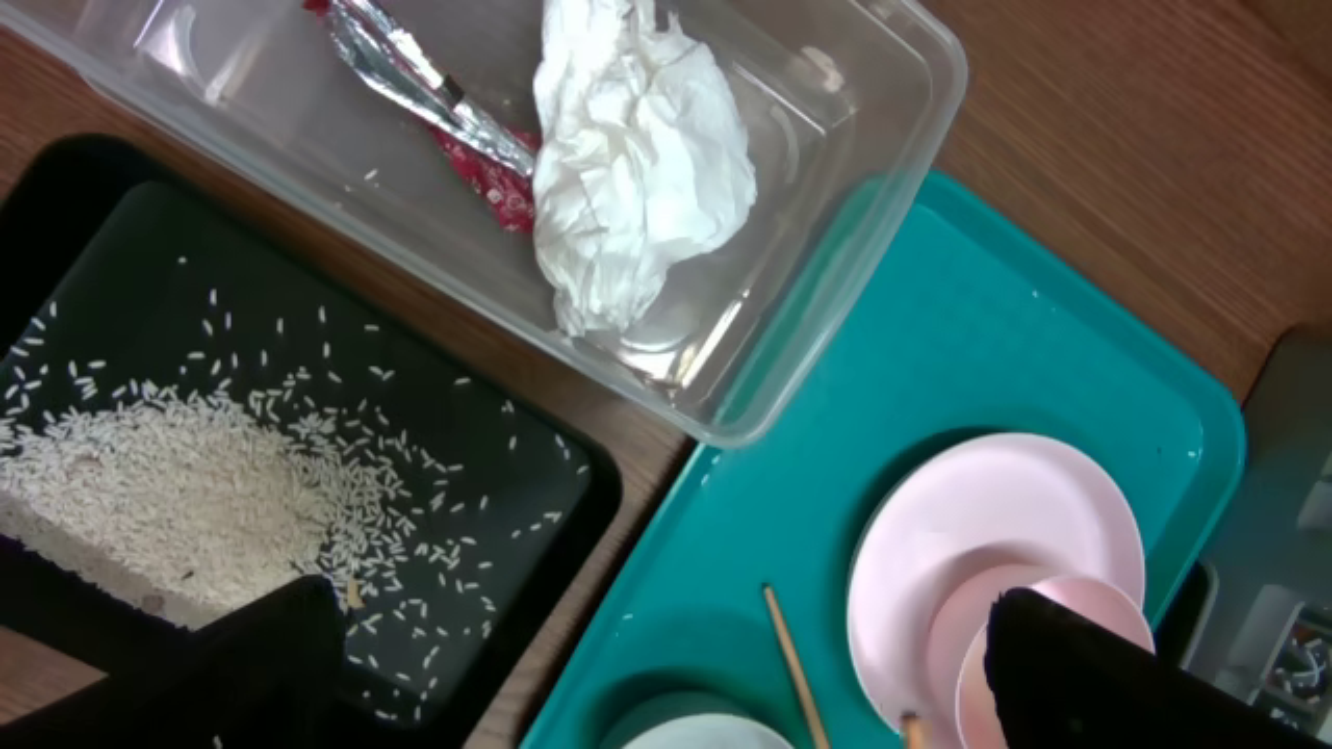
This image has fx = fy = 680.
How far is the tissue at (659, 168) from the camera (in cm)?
31.4
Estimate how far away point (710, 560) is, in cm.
36.2
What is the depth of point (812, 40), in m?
0.31
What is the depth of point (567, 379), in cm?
34.2
